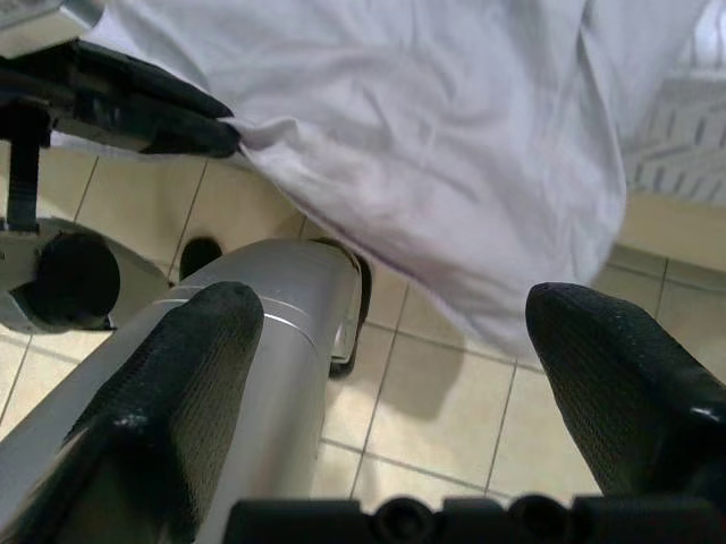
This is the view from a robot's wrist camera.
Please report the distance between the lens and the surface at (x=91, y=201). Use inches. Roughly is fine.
28
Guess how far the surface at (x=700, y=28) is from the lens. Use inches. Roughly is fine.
10
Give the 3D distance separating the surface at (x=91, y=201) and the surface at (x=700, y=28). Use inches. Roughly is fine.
30
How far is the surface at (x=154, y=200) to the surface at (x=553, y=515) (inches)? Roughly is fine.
29
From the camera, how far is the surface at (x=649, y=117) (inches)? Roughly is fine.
13
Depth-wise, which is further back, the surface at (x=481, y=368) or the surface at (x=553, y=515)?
surface at (x=481, y=368)
